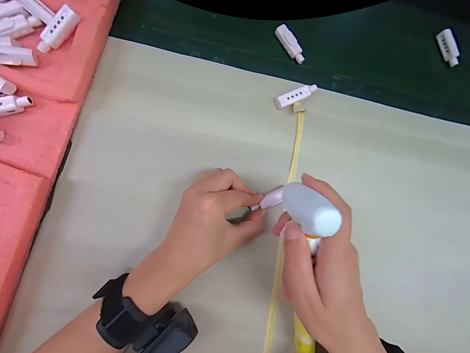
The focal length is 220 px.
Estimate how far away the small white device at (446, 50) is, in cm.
33.8
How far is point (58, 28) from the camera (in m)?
0.229
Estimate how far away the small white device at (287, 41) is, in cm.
30.0
